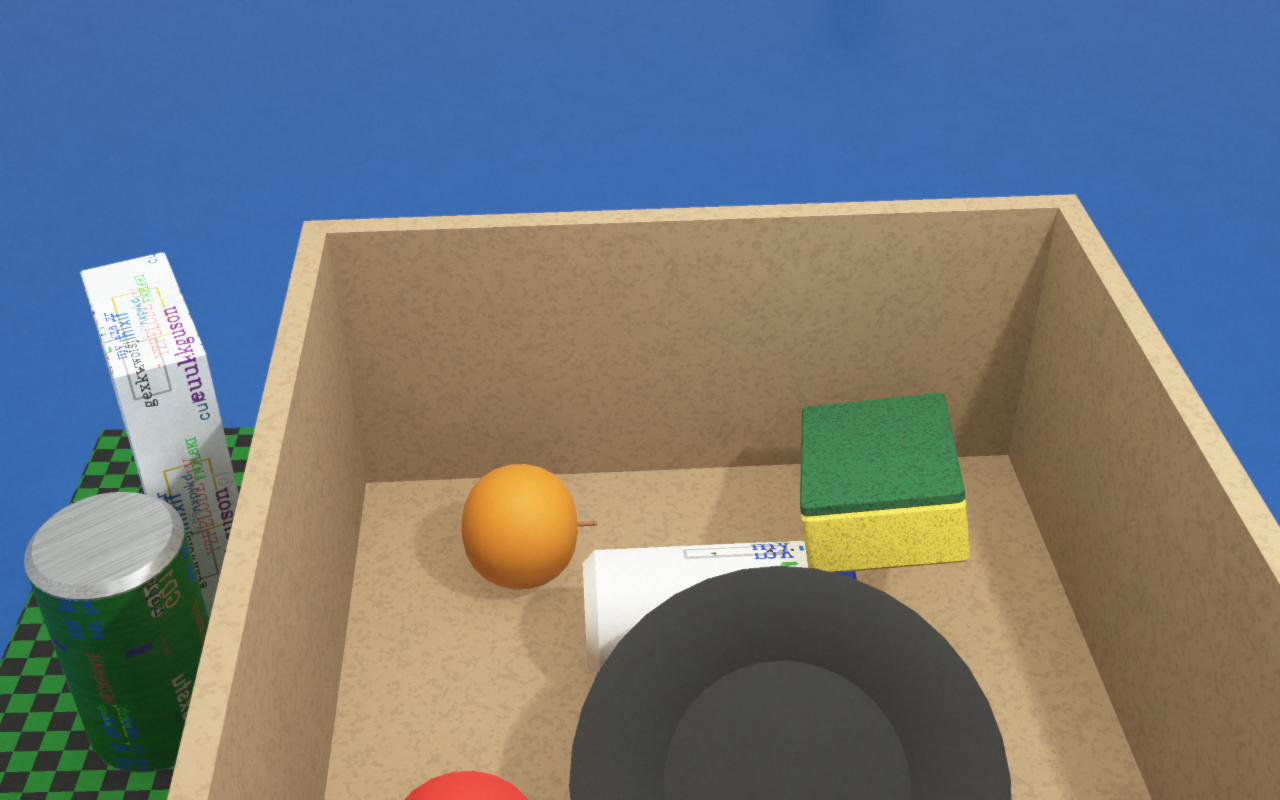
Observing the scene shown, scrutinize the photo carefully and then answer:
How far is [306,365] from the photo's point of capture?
0.64 meters

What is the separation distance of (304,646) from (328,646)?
60 mm

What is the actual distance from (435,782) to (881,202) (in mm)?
369

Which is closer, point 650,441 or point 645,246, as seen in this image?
point 645,246

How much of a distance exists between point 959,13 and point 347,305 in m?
2.43

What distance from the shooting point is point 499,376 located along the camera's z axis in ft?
2.54

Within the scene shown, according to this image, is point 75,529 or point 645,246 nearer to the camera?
point 75,529

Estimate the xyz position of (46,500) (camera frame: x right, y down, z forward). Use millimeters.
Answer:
(-727, 123, 1736)

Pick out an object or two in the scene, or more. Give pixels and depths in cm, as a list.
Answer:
- can (122, 621): 59.6 cm

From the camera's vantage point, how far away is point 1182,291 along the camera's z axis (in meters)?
2.10

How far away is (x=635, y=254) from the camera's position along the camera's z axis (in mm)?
733

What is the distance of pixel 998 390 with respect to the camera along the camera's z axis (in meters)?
0.80

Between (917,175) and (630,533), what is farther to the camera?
(917,175)

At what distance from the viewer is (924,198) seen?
7.585 ft

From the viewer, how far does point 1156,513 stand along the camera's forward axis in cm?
62.5

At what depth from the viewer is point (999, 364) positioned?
79.2 centimetres

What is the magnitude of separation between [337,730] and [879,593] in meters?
0.26

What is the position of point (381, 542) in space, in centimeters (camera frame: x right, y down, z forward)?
(-14.2, 7.8, 77.7)
